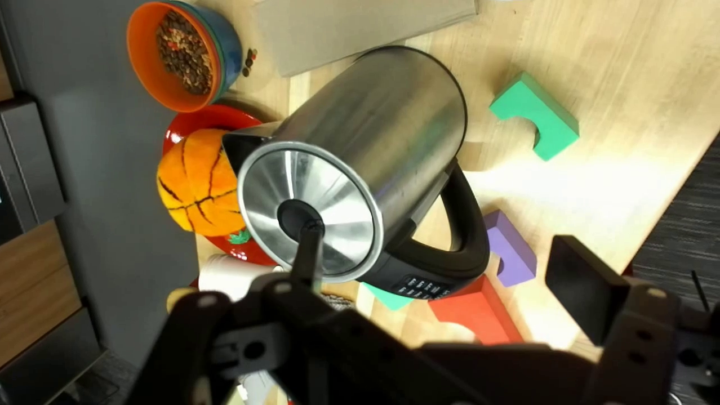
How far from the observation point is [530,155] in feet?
1.403

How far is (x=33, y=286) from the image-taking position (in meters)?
2.596

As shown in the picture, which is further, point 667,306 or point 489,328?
point 489,328

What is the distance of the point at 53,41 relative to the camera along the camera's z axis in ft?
6.390

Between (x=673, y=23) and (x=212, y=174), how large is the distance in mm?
474

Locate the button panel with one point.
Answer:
(424, 286)

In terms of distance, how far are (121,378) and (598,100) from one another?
4054 millimetres

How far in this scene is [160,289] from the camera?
2.626m

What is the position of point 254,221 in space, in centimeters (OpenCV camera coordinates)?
(-8.0, 1.4, 31.2)

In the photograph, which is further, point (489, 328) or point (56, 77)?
point (56, 77)

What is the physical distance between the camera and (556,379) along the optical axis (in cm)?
8.5

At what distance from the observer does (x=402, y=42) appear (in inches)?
16.65

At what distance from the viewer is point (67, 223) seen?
8.820 ft

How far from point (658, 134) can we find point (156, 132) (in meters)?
2.050

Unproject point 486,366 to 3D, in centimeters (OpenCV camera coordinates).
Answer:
(2.7, 3.5, 8.9)

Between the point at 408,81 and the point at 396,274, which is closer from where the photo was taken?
the point at 396,274

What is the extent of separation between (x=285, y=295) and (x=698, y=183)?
5.056 feet

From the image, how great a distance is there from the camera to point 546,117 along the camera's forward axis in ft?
1.218
